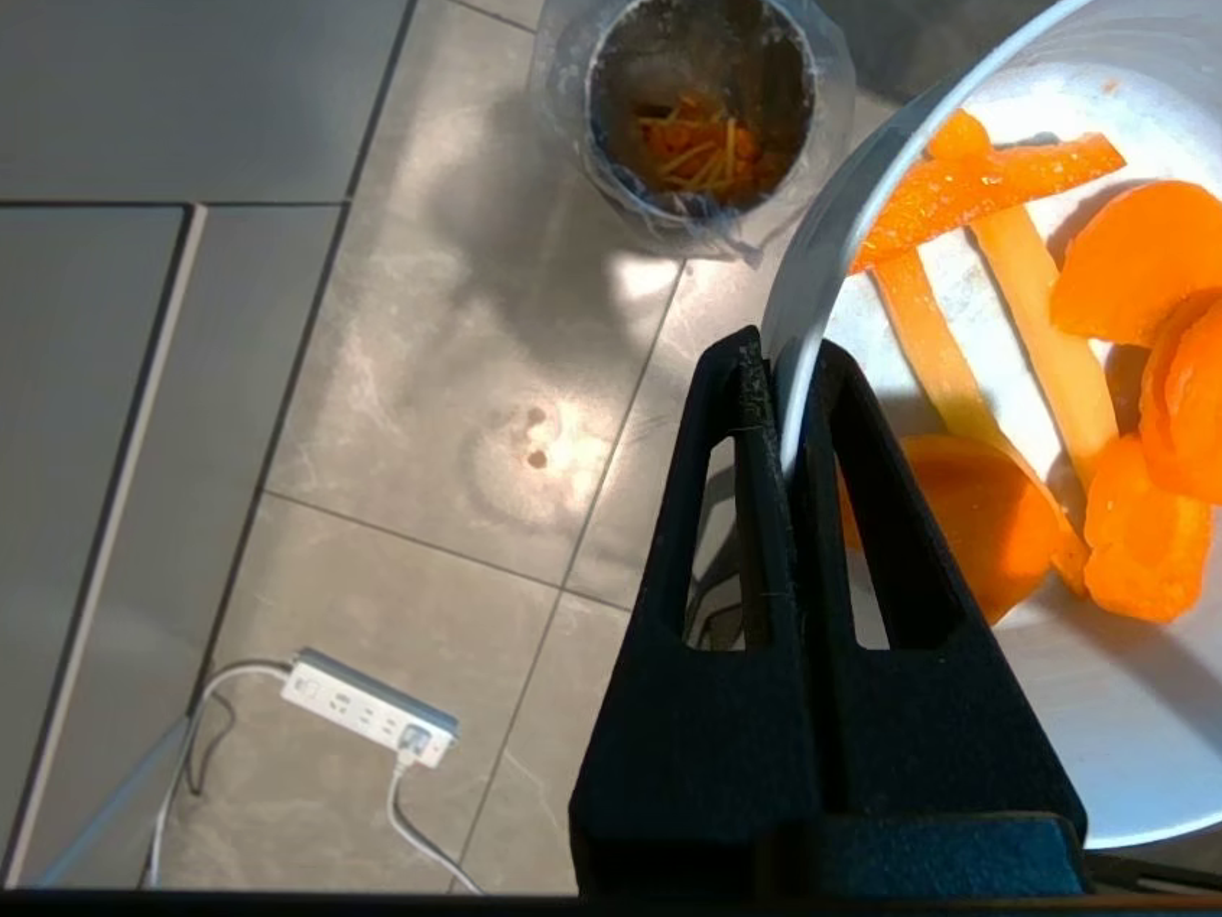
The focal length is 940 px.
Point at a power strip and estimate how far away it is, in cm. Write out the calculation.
Position in the image: (330, 688)
Edge pixels: (290, 670), (449, 745)
Apparent size = √((449 − 290)² + (745 − 670)²) = 176 px
Actual size ≈ 21.0 cm
Depth = focal length × actual size / apparent size = 940 × 21.0 / 176 = 112.2 cm
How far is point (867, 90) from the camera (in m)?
1.038
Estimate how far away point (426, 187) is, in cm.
102.3
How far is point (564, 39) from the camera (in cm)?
76.2
